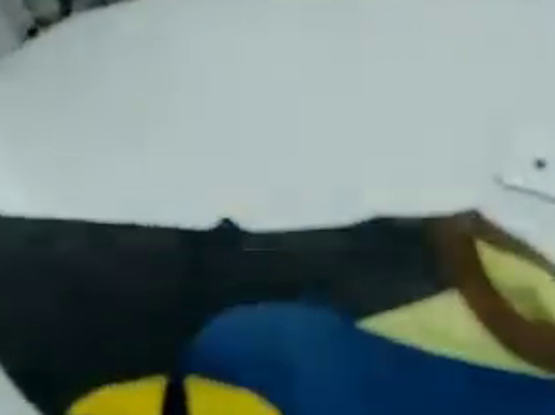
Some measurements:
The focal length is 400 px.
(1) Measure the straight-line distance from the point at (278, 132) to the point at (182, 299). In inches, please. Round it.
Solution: Around 6 inches, point to point.
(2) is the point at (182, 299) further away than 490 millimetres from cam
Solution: no
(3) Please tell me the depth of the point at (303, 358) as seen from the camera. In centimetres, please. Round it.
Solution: 16 centimetres or so.
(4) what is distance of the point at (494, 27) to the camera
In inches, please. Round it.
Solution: 16 inches.
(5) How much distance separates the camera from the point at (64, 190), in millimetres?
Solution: Maybe 329 millimetres.
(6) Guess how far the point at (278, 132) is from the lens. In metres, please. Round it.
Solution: Approximately 0.32 metres.
